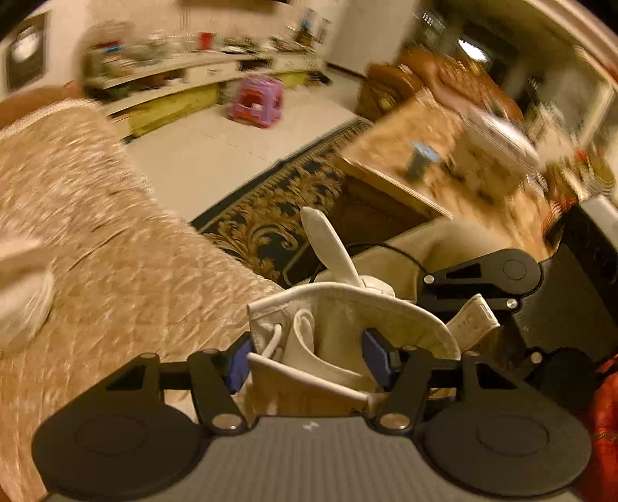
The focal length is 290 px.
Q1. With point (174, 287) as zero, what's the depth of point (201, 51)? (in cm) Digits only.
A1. 104.0

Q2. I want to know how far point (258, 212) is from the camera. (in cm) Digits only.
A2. 109.0

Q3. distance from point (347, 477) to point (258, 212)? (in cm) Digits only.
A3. 110.1

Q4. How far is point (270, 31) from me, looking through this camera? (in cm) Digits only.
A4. 192.4

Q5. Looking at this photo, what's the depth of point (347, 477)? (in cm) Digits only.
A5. 4.2

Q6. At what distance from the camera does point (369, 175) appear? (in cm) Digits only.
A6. 56.2

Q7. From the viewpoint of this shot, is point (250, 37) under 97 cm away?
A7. Nope.

